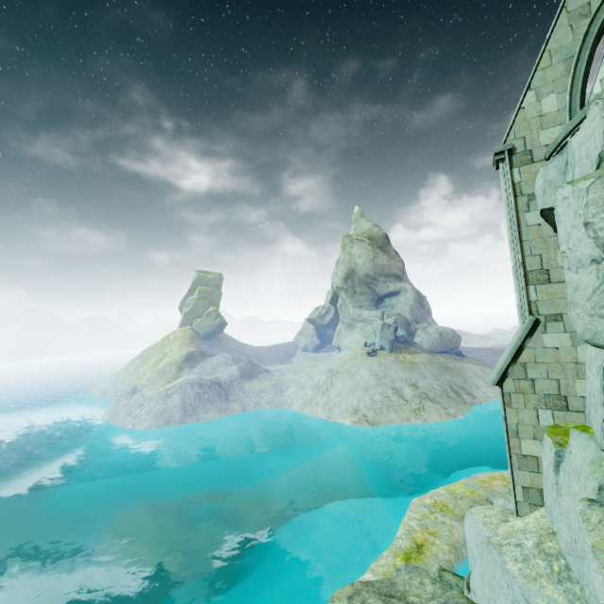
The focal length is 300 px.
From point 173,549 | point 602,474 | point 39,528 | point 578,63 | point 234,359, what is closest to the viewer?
point 602,474

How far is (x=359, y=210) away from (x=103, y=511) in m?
57.6

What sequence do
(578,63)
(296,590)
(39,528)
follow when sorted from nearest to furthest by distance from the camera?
(578,63)
(296,590)
(39,528)

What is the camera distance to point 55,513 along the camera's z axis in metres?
27.4

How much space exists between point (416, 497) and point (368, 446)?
11.5 metres

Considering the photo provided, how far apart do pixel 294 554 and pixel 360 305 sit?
40.1 metres

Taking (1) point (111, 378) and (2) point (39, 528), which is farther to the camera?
(1) point (111, 378)

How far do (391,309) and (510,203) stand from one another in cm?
4263

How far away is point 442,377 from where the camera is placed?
3806cm

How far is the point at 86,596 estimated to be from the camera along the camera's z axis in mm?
22094

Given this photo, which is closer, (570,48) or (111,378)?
(570,48)

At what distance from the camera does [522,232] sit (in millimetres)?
8266

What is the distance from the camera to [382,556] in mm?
14016

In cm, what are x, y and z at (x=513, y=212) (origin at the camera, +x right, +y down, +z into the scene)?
(583, -245, 831)

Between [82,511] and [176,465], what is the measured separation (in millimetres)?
8161

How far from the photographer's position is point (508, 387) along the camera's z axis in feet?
27.5

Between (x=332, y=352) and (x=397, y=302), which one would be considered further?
(x=332, y=352)

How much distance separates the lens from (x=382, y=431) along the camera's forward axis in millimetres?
30734

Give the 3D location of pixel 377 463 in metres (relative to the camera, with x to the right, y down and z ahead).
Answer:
(6.87, 14.83, 27.67)

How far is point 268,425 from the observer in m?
38.7

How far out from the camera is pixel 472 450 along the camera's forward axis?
95.5 ft

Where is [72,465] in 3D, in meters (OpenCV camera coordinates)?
(-27.20, 19.38, 35.75)

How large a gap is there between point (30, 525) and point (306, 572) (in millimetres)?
28628
